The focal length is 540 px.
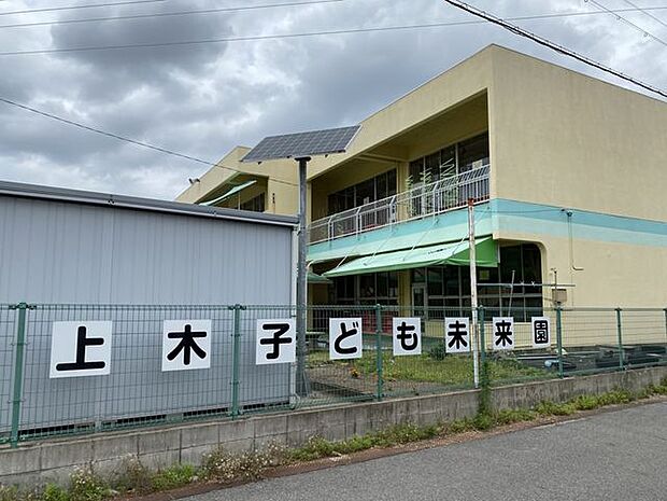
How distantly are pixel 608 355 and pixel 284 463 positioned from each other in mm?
7921

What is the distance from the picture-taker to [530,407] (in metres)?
9.05

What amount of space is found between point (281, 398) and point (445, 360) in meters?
3.07

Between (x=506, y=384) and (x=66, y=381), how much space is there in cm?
666

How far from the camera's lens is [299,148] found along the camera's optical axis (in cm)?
1026

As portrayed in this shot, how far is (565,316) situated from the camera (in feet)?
43.3

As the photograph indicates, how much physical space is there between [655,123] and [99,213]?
1701 cm

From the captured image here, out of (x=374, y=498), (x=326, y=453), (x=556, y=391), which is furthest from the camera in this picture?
(x=556, y=391)

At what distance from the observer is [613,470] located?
6.02 m

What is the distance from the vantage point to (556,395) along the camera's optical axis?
9523 mm

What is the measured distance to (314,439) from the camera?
6676mm

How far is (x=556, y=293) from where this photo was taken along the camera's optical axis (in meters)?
13.5

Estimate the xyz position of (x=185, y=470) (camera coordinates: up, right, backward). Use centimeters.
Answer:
(-231, -155, -565)

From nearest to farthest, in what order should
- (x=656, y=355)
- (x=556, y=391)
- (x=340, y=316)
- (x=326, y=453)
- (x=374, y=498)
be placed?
(x=374, y=498) → (x=326, y=453) → (x=340, y=316) → (x=556, y=391) → (x=656, y=355)

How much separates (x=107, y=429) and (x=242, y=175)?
68.3 feet

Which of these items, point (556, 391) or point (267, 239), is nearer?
point (267, 239)

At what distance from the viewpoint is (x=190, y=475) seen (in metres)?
5.63

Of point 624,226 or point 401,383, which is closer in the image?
point 401,383

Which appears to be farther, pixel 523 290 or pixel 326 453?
pixel 523 290

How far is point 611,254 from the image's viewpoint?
49.8 ft

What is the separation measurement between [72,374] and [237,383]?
1.81m

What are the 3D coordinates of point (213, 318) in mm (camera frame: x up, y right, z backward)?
(-897, -1588, -7121)

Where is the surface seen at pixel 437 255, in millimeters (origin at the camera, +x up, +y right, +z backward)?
(-131, 2526, -13086)
